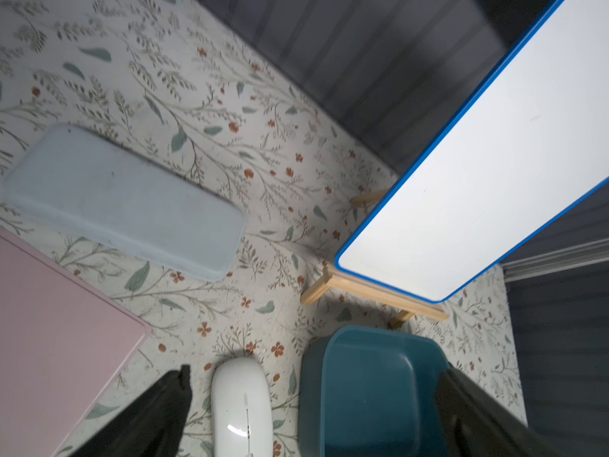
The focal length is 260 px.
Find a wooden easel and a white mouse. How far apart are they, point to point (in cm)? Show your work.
Wooden easel: at (334, 278), depth ≈ 30.3 cm
White mouse: at (241, 399), depth ≈ 26.0 cm
Offset in the image plane ≈ 14.3 cm
Depth offset = 30.3 − 26.0 = 4.3 cm
Distance = √(offset in the image plane² + depth offset²) = √(14.3² + 4.3²) = 14.9 cm
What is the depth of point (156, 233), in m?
0.27
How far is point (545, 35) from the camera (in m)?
0.18
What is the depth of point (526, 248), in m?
0.76
